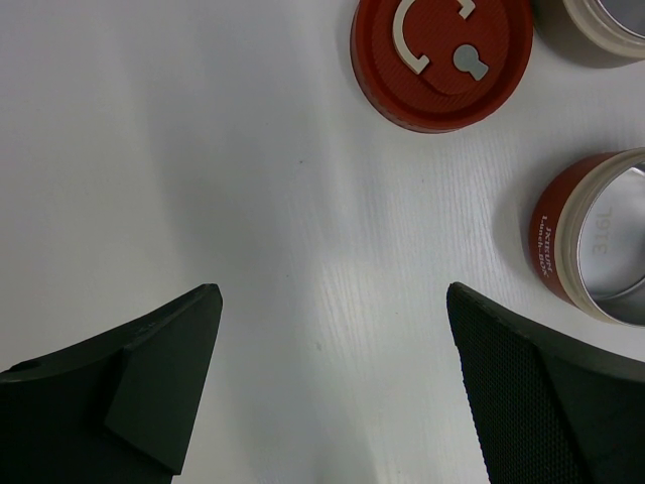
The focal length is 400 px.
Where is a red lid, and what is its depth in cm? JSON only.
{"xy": [441, 61], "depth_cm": 24.8}
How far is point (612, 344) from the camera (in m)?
0.309
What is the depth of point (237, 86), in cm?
25.8
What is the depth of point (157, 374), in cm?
9.9
